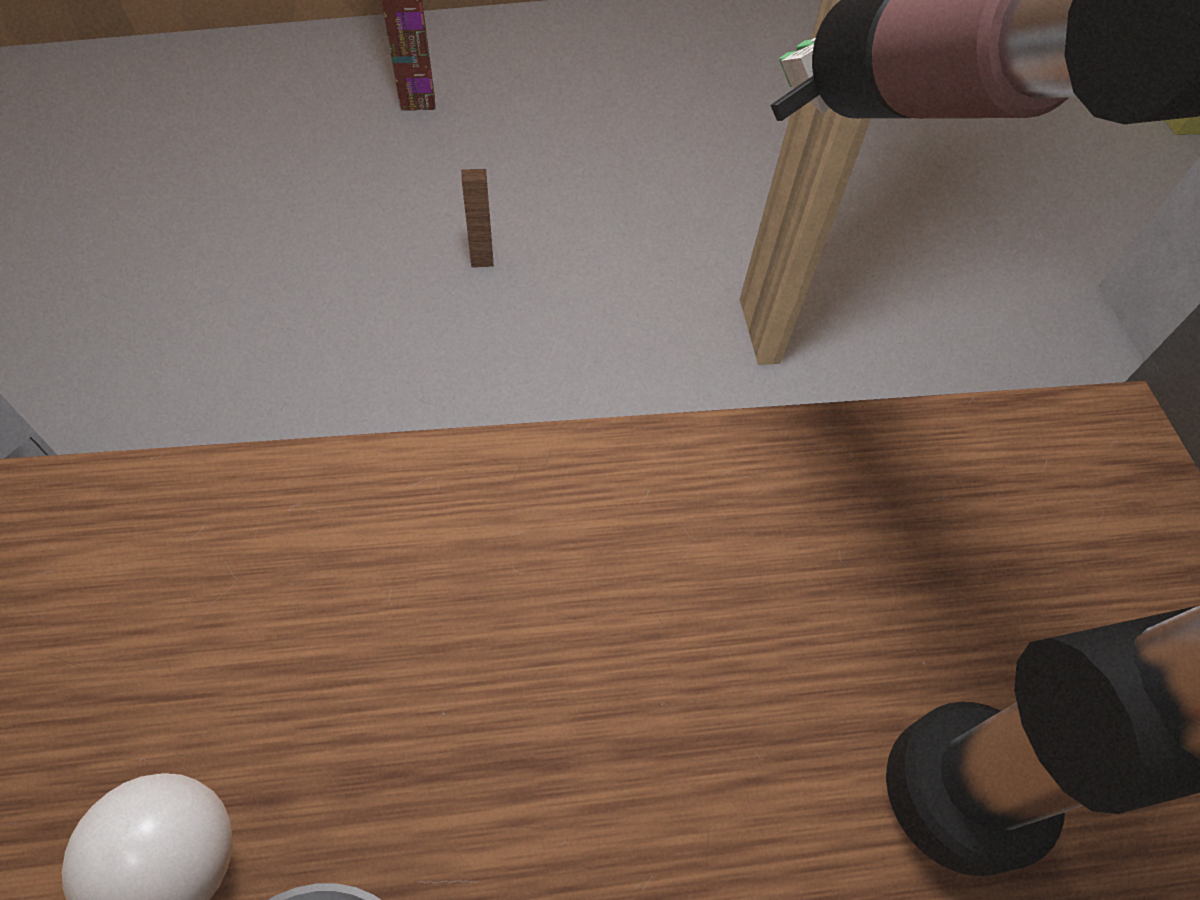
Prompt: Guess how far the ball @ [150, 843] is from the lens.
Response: 341 mm

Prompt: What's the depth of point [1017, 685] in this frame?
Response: 313 mm

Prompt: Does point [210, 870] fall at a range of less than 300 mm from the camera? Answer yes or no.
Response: No

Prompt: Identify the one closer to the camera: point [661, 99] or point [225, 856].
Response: Point [225, 856]

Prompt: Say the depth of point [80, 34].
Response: 2218 mm

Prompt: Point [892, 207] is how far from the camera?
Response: 2022 mm

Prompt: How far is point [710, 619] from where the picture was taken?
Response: 475 mm

